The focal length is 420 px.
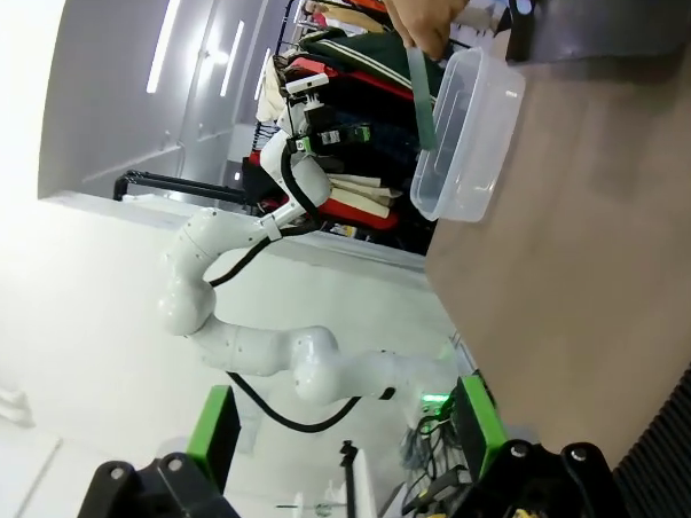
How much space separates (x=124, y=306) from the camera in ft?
6.596

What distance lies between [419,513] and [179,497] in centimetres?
98.7

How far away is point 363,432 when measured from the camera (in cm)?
228.9

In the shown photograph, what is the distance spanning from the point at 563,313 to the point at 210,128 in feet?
17.417

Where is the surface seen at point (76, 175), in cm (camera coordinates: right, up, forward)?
(-165.5, 52.6, 214.0)

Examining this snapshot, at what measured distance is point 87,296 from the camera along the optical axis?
1.981 metres

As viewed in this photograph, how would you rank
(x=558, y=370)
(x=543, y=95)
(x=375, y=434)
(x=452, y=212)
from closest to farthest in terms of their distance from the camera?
(x=558, y=370) → (x=543, y=95) → (x=452, y=212) → (x=375, y=434)

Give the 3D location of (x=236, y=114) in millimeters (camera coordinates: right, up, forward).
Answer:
(-1714, 2305, 6134)

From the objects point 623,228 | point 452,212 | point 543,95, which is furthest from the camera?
point 452,212

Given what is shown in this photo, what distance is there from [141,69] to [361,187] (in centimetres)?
200.0

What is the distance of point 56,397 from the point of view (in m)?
2.253

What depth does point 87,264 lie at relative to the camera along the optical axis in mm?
1914

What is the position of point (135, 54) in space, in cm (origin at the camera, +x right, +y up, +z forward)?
(-146.9, 145.6, 241.0)

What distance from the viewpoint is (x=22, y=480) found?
1.929 m

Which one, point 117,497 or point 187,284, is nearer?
point 117,497

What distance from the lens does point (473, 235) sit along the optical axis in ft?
2.534

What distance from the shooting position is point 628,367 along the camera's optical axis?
12.90 inches

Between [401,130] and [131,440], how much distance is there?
2.591m

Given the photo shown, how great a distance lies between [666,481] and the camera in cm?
22.2

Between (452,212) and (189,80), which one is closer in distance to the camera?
(452,212)

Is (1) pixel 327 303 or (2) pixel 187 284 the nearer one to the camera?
(2) pixel 187 284

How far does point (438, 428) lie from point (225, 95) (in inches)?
217.61

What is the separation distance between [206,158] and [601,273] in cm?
543.2
